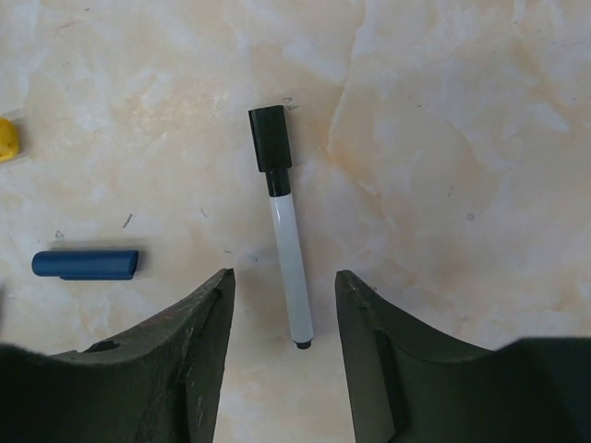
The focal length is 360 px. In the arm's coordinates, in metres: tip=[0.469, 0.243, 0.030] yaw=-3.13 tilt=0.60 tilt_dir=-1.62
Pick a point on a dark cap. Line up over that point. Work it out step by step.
Dark cap: at (268, 120)
Spot straight below the gripper: (286, 268)
Offset right in the image ≈ -0.006 m
Offset up in the image ≈ 0.061 m
Image right, in the arm's axes = (cos(yaw), sin(yaw)) = (cos(-3.13), sin(-3.13)) = (-1.000, -0.012)
Image up, in the arm's axes = (-sin(yaw), cos(yaw)) = (0.012, -1.000)
Move = offset right · image right + offset up · image up = -0.006 · (-1.000, -0.012) + 0.061 · (0.012, -1.000) = (0.007, -0.061) m
Target = tip + move = (0.469, 0.243) + (0.007, -0.061) = (0.476, 0.182) m
Distance to move = √(0.007² + (-0.061)²) = 0.061 m
Lined up before moving (within 0.02 m)? 0.061 ≥ 0.02, so no
